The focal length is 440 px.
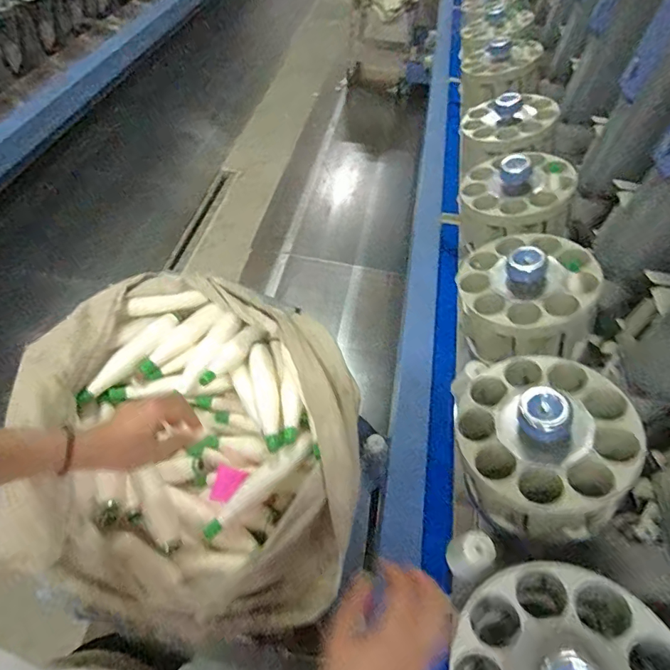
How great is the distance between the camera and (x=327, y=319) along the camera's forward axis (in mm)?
1695

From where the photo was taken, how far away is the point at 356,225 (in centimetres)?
203.2

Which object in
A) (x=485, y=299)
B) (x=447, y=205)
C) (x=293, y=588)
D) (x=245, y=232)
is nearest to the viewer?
(x=293, y=588)

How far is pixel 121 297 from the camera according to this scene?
0.67m

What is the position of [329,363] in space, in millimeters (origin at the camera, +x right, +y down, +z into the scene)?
(-8, 44, 665)

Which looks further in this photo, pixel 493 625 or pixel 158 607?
pixel 493 625

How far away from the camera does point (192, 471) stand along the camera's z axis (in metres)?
0.63

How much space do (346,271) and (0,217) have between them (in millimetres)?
1460

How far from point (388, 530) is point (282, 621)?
0.63 meters

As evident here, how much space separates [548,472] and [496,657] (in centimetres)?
23.7

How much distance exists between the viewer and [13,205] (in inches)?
73.49

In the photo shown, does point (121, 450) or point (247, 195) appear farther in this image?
point (247, 195)

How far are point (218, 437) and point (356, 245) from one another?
4.679 ft

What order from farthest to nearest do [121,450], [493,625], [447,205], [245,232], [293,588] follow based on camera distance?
1. [245,232]
2. [447,205]
3. [493,625]
4. [293,588]
5. [121,450]

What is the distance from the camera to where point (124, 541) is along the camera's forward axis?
0.56 metres

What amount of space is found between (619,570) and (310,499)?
20.11 inches

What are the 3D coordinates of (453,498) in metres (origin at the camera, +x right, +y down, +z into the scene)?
(0.287, 0.397, 1.061)

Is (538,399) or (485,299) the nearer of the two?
(538,399)

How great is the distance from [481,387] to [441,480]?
0.49 m

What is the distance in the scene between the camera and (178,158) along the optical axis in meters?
2.29

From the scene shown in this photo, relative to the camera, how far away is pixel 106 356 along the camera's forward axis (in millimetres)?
668

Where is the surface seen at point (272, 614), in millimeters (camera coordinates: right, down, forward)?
(-76, 342, 536)

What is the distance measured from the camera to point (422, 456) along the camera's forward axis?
1.19 metres
